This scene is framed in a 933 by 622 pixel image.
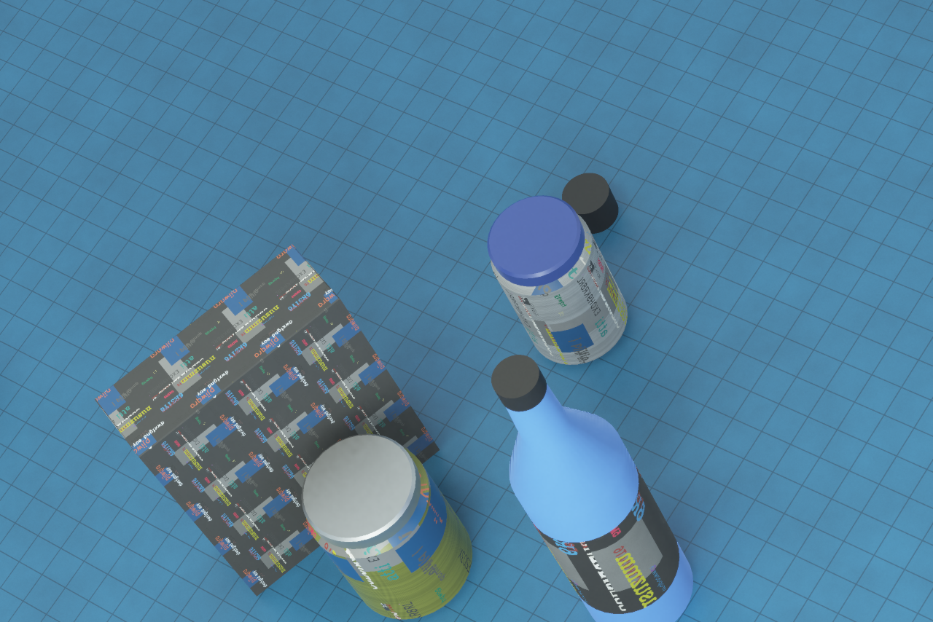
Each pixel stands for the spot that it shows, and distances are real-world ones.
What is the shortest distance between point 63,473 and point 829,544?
1.943 feet

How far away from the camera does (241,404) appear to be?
1.936 m

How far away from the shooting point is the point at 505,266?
6.603 feet

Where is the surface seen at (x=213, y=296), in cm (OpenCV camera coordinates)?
(-19.3, -1.1, 223.5)

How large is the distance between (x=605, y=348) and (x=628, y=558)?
0.243 m

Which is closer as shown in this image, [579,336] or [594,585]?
[594,585]

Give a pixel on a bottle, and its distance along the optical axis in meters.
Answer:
[590,504], 1.823 meters

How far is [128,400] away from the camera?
76.15 inches

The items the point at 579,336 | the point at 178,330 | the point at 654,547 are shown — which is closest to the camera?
the point at 654,547

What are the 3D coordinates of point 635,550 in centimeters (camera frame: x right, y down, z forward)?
(10.9, 15.5, 188.8)

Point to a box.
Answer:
[259,412]

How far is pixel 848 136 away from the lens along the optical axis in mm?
2134

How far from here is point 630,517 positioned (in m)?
1.861

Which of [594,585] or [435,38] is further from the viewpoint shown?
[435,38]

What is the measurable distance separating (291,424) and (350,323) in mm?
87

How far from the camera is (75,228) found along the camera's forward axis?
7.579ft

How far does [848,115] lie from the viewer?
7.034ft

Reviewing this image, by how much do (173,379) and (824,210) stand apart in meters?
0.500

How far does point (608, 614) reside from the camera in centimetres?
195.3
